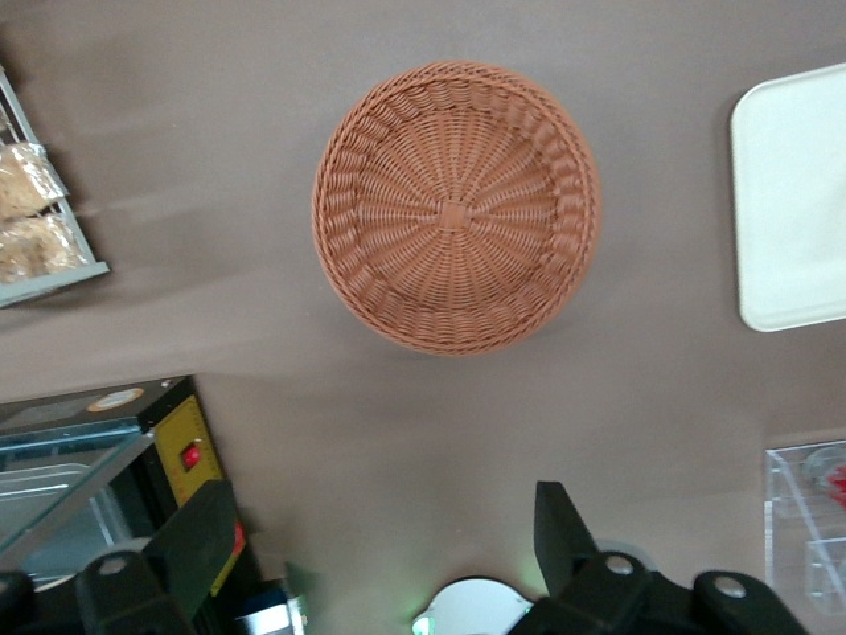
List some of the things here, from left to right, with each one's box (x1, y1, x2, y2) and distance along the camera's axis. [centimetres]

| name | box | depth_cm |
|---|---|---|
| clear plastic food package | [0, 142, 67, 220] | 55.5 |
| clear plastic food package | [0, 214, 89, 283] | 57.2 |
| black and yellow machine | [0, 377, 262, 634] | 53.9 |
| white plastic tray | [0, 66, 110, 308] | 56.6 |
| round wicker basket | [313, 62, 600, 356] | 55.9 |
| white plastic tray | [731, 64, 846, 332] | 52.7 |
| clear plastic box | [765, 441, 846, 635] | 64.1 |

